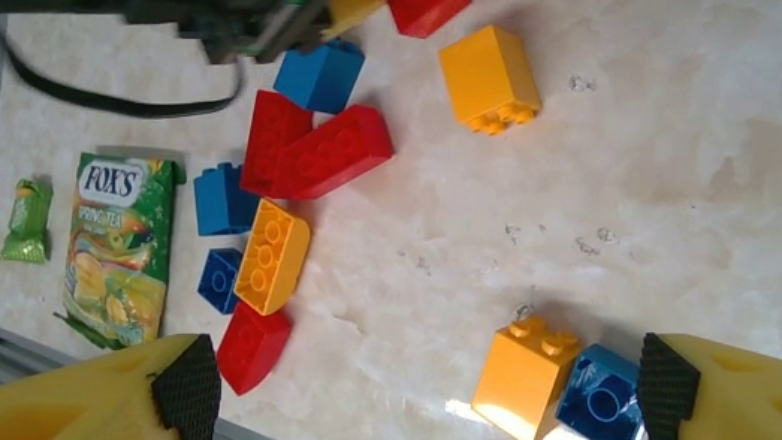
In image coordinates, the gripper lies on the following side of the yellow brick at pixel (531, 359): left.
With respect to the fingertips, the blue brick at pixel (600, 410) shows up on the right side of the frame.
